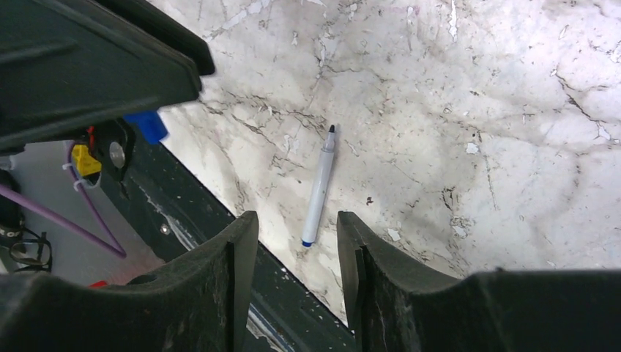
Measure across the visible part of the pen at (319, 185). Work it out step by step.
Actual span: about 8.6 cm
Opposite edges: (306, 247), (333, 125)
Span in the image = sqrt((333 - 306)^2 + (247 - 125)^2) = 125 px
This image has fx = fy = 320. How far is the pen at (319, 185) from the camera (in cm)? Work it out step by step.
Depth = focal length * actual span / span in the image = 320 * 8.6 / 125 = 22.0 cm
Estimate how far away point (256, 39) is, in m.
0.221
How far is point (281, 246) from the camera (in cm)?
24.8
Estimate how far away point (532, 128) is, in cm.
14.5
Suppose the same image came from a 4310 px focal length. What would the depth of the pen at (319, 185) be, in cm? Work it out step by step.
Depth = focal length * actual span / span in the image = 4310 * 8.6 / 125 = 296.5 cm
